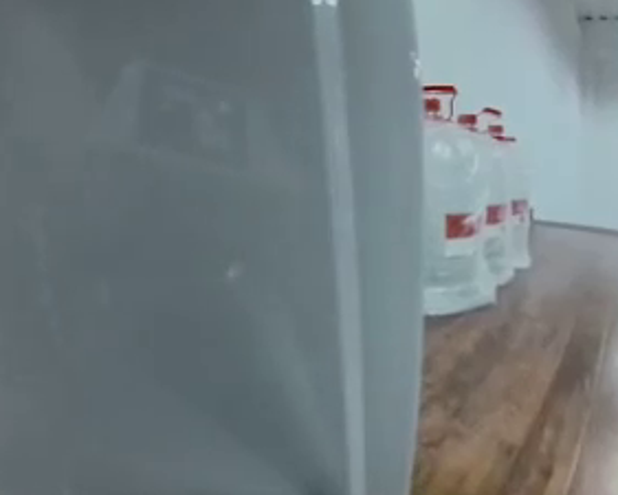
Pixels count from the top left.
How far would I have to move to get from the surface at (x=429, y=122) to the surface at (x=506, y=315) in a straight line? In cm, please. ~49.0 cm
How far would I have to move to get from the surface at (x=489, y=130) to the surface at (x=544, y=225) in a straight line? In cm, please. ~142.9 cm
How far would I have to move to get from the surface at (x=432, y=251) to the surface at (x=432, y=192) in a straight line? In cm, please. ~13.1 cm
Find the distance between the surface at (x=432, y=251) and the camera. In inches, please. ~29.0 in
